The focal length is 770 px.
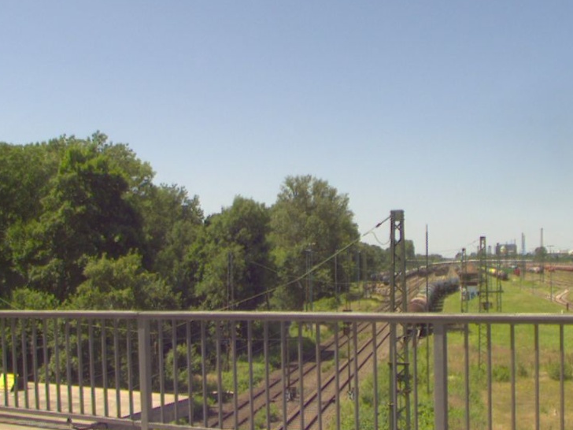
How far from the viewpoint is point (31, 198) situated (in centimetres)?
7234

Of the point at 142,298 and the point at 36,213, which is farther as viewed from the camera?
the point at 36,213

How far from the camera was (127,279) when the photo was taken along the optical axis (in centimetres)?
5115

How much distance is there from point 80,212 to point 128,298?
48.4 ft

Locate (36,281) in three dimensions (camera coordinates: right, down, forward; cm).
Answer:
(-2187, 558, 6591)

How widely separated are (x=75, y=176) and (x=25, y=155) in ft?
28.1

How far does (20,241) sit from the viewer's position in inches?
2649

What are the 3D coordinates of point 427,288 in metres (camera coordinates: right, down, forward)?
(9.56, 4.91, 53.42)

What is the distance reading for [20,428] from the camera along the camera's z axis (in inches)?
254

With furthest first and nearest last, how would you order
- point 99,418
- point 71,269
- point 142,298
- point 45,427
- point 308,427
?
point 71,269 → point 142,298 → point 308,427 → point 45,427 → point 99,418

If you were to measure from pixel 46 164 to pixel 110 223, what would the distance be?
25.8ft

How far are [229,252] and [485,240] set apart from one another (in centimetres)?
2156

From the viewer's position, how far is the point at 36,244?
219 ft

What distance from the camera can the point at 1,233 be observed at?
74.8 meters

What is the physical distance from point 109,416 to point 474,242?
60405 millimetres

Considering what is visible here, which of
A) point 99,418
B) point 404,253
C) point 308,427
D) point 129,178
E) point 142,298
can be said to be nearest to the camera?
point 99,418

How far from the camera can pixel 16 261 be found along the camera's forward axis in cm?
6694

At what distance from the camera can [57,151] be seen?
79.1 m

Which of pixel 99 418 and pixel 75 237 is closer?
pixel 99 418

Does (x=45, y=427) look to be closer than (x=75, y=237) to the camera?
Yes

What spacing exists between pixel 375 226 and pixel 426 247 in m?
30.6

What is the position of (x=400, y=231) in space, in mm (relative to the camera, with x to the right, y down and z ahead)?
(3365, 501, 23508)

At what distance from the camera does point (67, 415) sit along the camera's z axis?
6255 mm
